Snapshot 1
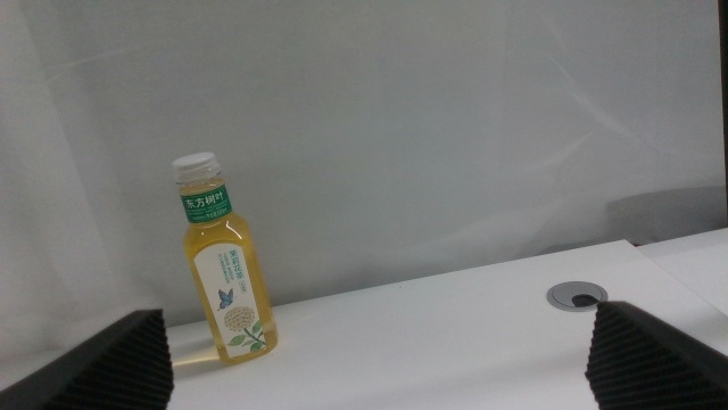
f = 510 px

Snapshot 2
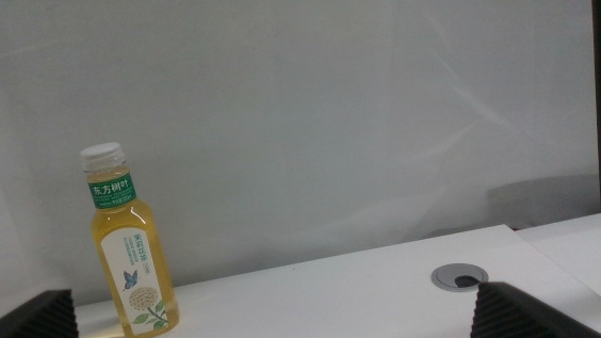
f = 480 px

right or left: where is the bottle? left
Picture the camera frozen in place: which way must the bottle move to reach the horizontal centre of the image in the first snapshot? right
